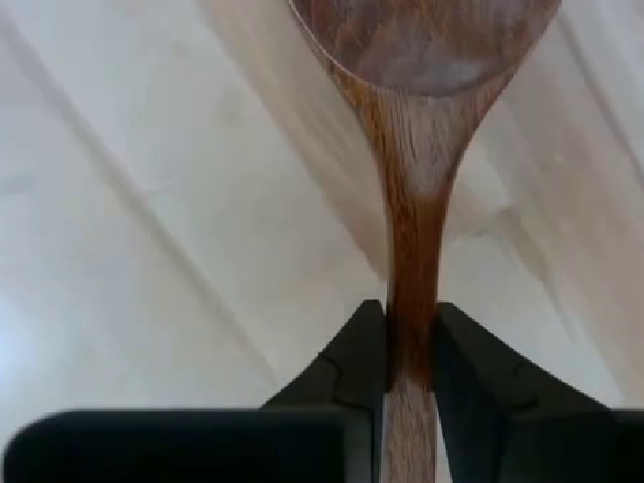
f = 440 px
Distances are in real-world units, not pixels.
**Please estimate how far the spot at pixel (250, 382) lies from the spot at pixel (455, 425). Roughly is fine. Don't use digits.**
eight centimetres

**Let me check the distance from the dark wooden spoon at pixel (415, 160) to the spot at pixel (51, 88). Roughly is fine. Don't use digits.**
ten centimetres

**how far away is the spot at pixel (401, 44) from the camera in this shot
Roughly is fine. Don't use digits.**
nine centimetres

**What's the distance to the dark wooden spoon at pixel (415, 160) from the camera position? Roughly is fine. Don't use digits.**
nine centimetres

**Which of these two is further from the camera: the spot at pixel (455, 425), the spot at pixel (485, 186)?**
the spot at pixel (485, 186)

